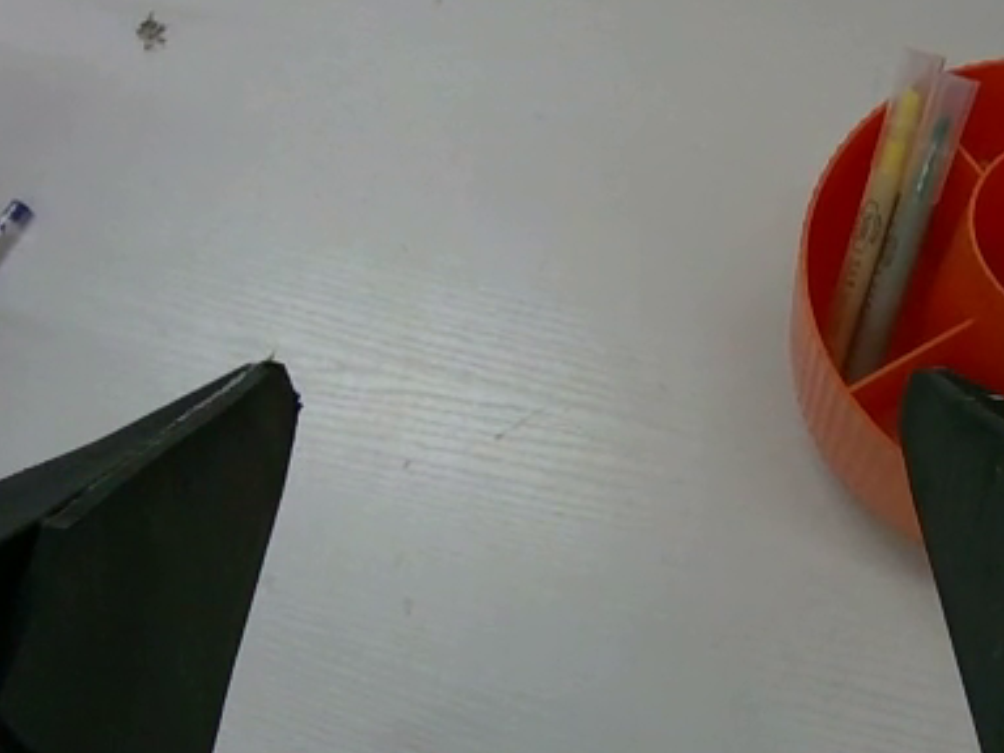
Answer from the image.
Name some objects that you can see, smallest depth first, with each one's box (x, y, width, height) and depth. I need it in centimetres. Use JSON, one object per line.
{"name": "green marker", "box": [847, 73, 131, 311], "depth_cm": 30.6}
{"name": "yellow marker", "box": [829, 86, 94, 280], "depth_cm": 31.4}

